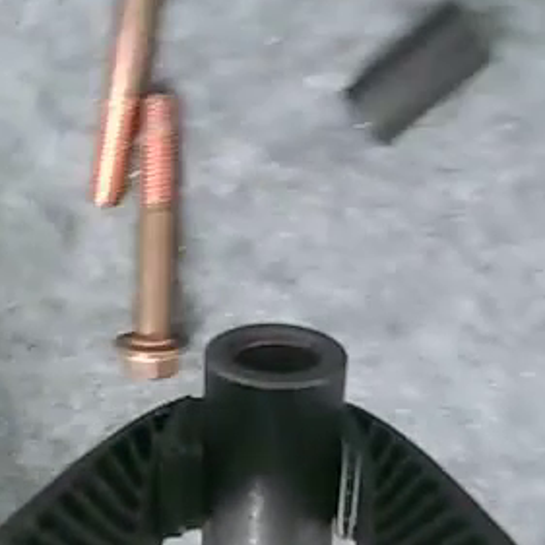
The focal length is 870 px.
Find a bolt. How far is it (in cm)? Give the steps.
Position in the image: (150, 348)
Endpoints: (148, 96), (148, 377)
Size in pixels = 377 - 96 = 281 px
True size: about 7.3 cm
Distance = focal length * true size / size in pixels = 870 * 7.3 / 281 = 22.6 cm
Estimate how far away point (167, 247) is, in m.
0.229
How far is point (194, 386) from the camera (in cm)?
24.9
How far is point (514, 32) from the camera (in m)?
0.213
